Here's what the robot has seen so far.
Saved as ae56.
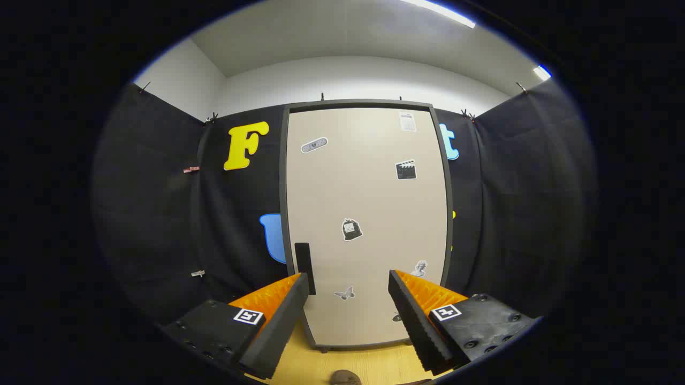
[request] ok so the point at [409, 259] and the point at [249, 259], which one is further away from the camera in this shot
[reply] the point at [249, 259]
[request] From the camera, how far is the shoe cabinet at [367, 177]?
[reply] roughly 345 millimeters
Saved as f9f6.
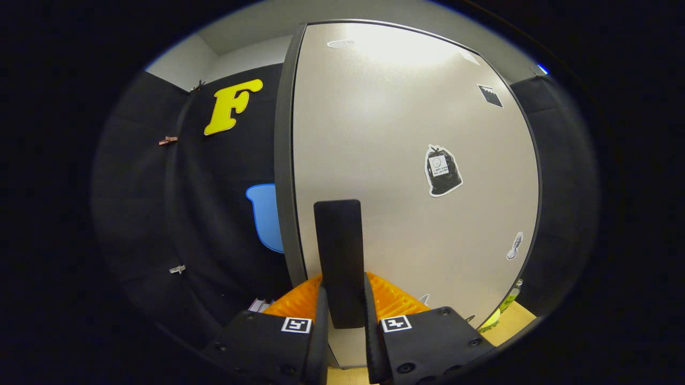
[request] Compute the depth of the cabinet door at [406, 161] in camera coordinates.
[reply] roughly 141 millimeters
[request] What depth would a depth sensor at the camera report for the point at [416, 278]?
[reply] roughly 155 millimeters
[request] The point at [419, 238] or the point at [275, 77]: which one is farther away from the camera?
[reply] the point at [275, 77]
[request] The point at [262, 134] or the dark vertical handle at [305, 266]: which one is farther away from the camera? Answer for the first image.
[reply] the point at [262, 134]
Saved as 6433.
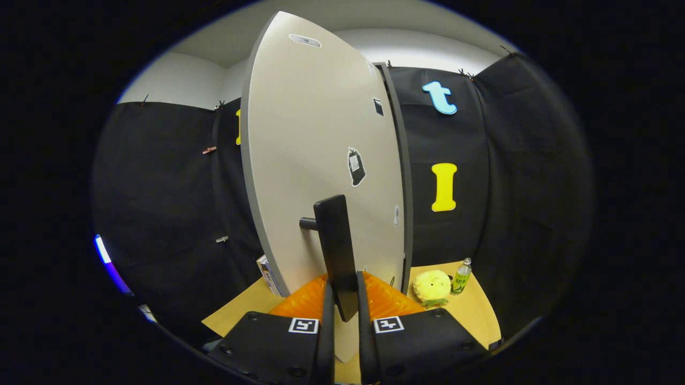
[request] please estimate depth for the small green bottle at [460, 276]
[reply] roughly 512 millimeters
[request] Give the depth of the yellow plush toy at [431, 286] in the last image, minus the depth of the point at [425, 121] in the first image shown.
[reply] 213 millimeters
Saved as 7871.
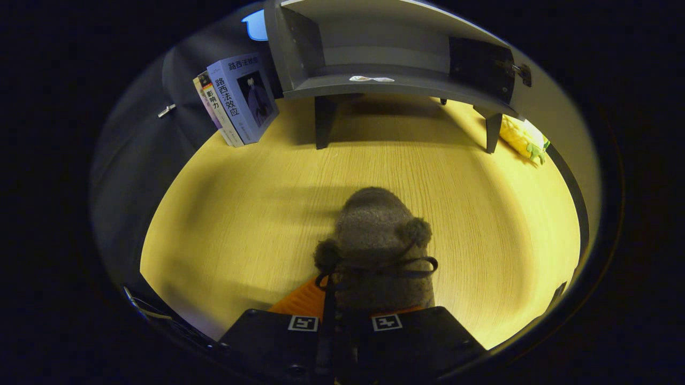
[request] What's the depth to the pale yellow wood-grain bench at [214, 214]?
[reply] roughly 217 millimeters
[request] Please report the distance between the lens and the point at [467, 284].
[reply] roughly 141 millimeters
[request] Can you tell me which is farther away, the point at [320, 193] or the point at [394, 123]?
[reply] the point at [394, 123]
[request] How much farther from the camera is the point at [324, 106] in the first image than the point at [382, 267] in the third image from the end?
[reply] 207 millimeters
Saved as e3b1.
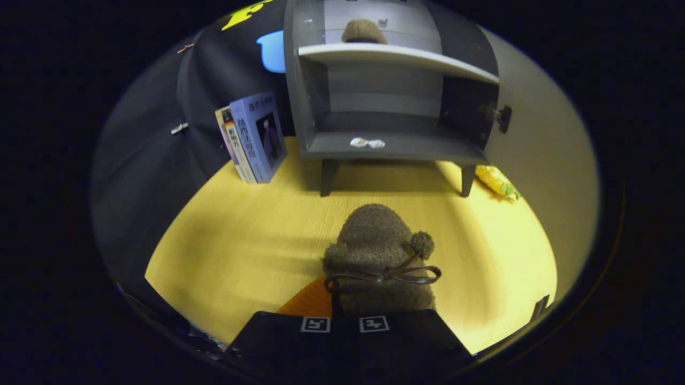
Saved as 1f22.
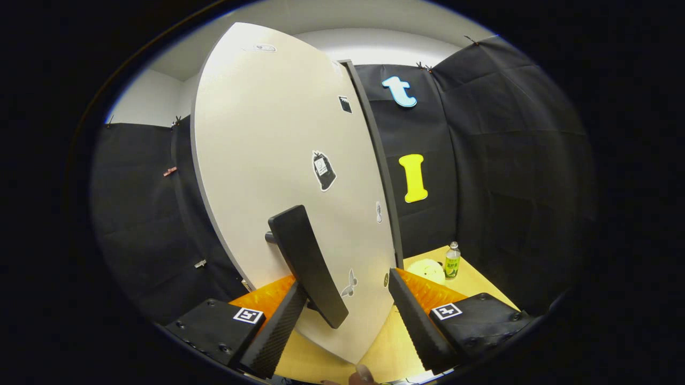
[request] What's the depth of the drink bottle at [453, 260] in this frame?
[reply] roughly 565 millimeters
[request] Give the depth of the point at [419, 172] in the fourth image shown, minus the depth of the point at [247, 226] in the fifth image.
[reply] -62 millimeters
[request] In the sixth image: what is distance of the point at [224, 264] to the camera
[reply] roughly 792 millimeters
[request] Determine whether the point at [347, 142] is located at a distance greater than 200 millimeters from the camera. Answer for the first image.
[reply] yes
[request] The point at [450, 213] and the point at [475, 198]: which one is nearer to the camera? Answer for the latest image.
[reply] the point at [475, 198]
